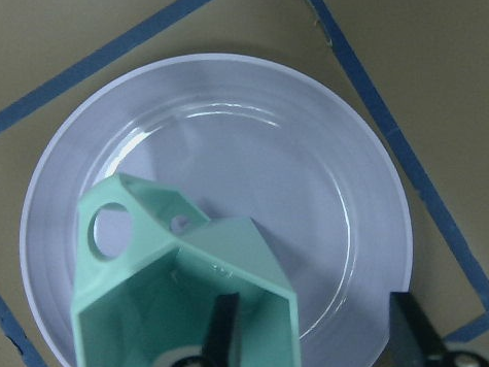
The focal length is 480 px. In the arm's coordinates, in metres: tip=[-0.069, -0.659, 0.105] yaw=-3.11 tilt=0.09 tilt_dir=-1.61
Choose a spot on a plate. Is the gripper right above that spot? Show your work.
Plate: at (241, 131)
Spot straight below the gripper: (300, 247)
Error right in the image ≈ -0.031 m
Error up in the image ≈ 0.066 m
Image right, in the arm's axes = (cos(yaw), sin(yaw)) = (cos(-3.11), sin(-3.11)) = (-1.000, -0.032)
Image up, in the arm's axes = (-sin(yaw), cos(yaw)) = (0.032, -1.000)
Move = error right × image right + error up × image up = -0.031 × (-1.000, -0.032) + 0.066 × (0.032, -1.000) = (0.033, -0.065) m
New position = tip + move = (-0.069, -0.659) + (0.033, -0.065) = (-0.036, -0.724) m
Length of the move = √(0.033² + (-0.065)²) = 0.073 m
Lined up (within 0.02 m)? 0.073 ≥ 0.02, so no
